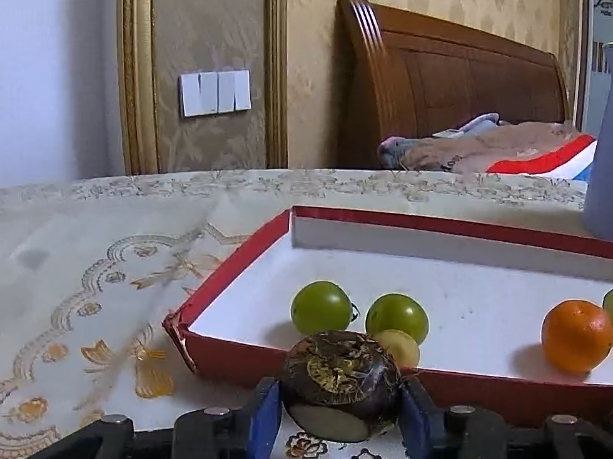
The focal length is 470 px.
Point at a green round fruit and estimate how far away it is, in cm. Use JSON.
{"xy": [400, 313], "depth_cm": 24.7}
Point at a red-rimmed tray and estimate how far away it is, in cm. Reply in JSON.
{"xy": [487, 285], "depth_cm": 33.8}
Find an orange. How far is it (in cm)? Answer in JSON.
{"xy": [578, 333], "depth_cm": 22.8}
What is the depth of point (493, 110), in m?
1.70
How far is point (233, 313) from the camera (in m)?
0.28
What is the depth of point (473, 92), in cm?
158.1
